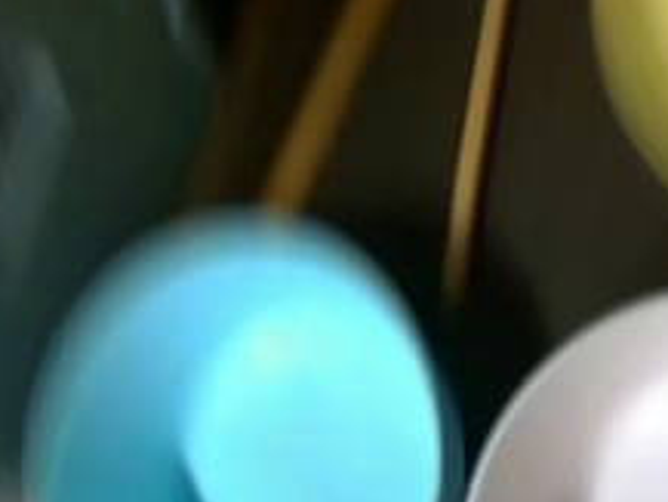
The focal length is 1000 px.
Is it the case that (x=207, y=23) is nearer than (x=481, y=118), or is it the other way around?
(x=481, y=118)

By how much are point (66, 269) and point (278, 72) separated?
93 mm

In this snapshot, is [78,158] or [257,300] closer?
[257,300]

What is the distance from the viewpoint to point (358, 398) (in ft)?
0.96

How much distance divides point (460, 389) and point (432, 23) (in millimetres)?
117

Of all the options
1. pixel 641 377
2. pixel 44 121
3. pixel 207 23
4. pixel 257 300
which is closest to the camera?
pixel 641 377

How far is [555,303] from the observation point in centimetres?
27.6

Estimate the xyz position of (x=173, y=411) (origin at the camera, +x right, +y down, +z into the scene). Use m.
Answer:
(-0.046, 0.048, 0.305)

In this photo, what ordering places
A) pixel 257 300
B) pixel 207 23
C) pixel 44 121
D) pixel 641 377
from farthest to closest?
pixel 207 23
pixel 44 121
pixel 257 300
pixel 641 377

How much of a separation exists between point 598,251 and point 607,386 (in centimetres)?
5.1

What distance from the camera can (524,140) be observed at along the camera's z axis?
0.966 feet

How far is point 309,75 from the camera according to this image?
0.34 meters

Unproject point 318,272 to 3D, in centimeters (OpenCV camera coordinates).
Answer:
(-0.3, 0.6, 26.1)

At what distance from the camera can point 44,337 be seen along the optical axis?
0.31 m

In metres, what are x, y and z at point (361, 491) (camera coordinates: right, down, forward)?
(0.009, 0.070, 0.288)

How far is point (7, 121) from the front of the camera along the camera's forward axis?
29.8 cm

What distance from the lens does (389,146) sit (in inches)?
12.47

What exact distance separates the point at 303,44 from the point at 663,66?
12.3 centimetres

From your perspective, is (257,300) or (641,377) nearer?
(641,377)

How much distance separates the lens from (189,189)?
34.9 centimetres

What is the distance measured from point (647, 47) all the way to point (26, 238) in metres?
0.18

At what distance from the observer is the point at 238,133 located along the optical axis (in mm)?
345

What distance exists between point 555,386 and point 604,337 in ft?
0.06
